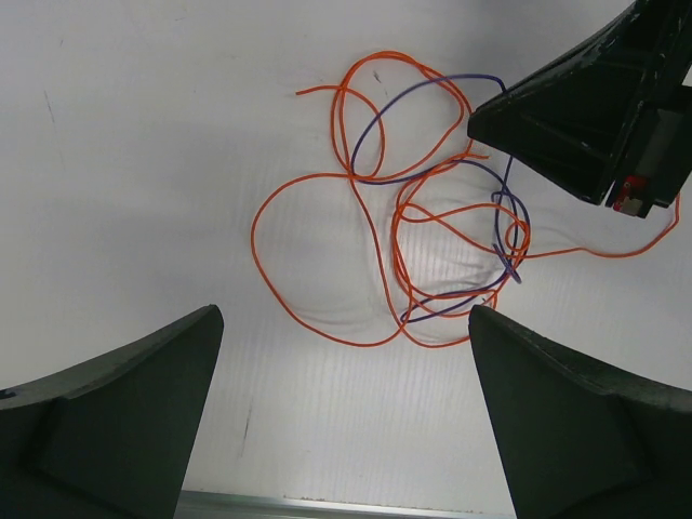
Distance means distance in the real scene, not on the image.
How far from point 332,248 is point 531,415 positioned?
17.3 cm

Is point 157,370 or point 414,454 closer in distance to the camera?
point 157,370

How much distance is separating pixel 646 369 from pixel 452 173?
19.5cm

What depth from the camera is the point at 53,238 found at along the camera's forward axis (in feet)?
0.783

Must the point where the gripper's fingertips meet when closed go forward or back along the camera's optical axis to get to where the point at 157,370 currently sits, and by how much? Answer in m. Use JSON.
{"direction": "back", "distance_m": 0.049}

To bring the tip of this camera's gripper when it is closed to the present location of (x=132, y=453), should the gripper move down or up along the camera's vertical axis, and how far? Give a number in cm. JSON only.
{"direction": "down", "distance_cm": 2.3}

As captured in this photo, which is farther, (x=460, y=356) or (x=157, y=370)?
(x=460, y=356)

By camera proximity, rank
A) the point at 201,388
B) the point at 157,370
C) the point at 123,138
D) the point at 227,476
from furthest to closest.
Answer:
the point at 227,476 > the point at 123,138 > the point at 201,388 > the point at 157,370

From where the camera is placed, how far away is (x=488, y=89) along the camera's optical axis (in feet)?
0.842

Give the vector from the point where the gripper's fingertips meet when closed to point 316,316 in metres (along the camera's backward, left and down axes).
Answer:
(-0.112, 0.018, 0.014)

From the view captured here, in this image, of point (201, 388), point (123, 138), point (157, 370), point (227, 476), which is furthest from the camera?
point (227, 476)

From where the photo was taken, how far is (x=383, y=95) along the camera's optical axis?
0.250m

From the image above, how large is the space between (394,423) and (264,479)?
0.298 ft

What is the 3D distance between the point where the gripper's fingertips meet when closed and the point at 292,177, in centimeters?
12.6

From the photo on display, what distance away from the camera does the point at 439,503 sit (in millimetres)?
287

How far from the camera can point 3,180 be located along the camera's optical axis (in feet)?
0.763

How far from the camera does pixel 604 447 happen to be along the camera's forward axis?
0.234 feet

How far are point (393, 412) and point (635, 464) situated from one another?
0.726 feet

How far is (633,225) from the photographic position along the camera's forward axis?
10.97 inches

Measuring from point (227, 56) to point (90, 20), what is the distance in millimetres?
75

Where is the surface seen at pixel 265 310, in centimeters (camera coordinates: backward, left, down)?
(-25.7, 5.1, 2.7)

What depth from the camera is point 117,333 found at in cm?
24.9

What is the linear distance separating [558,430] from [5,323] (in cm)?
28.6

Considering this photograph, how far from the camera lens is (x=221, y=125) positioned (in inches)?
9.53

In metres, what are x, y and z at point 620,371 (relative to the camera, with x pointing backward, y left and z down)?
(-0.088, -0.057, 0.022)

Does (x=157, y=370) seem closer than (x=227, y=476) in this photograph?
Yes

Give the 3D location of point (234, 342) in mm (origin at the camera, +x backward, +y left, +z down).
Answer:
(-258, 70, 46)
